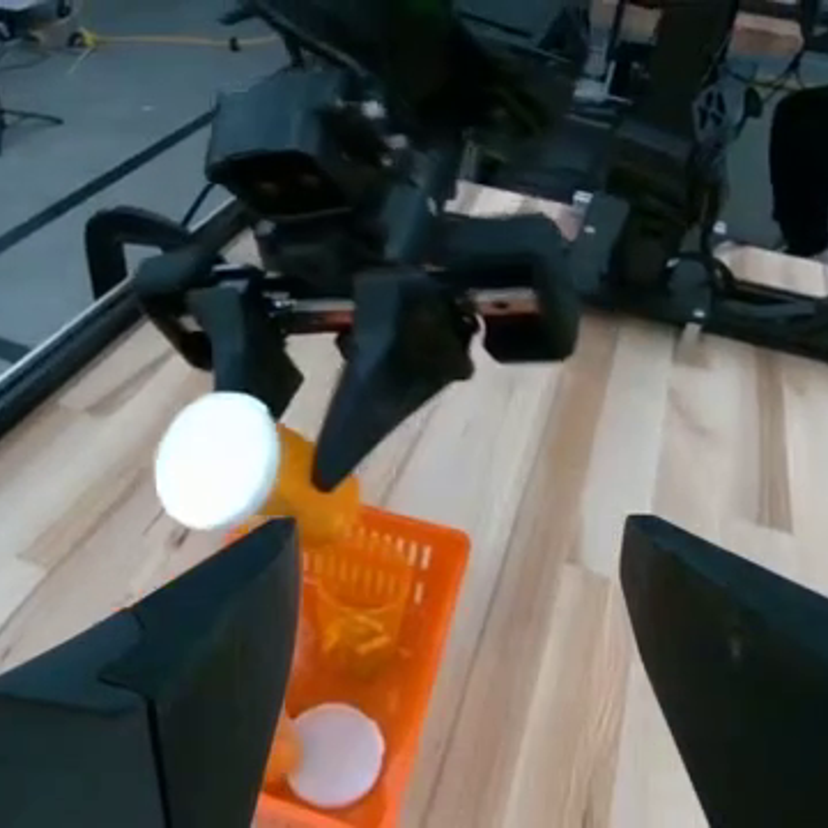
- vertical error from the gripper's centerline to the round white cap at <341, 744>, wrist view (cm; positive means up): -19.4
- the bottle at <235, 461> left-right relation to gripper: left
- the basket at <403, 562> position wrt fingertips (cm; use signs: + is right and up and forward): [-1.0, -14.1, 23.4]
- end effector to the bottle at <235, 461> axial (cm): 11.6
